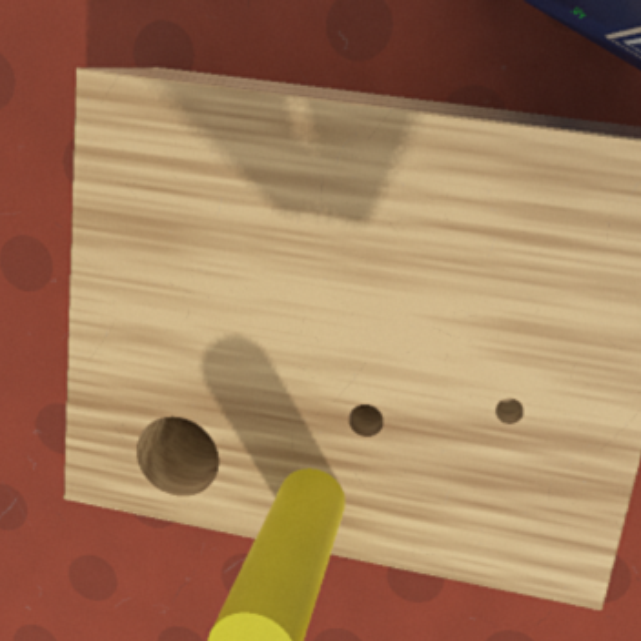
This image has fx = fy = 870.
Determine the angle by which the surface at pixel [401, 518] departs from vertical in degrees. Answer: 90°.
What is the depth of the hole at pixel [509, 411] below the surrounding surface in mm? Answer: 6 mm.
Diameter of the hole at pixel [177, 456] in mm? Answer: 22 mm.
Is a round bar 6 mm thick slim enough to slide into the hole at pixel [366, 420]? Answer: Yes.
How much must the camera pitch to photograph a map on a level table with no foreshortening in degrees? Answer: 19°.
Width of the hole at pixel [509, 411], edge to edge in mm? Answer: 6 mm.
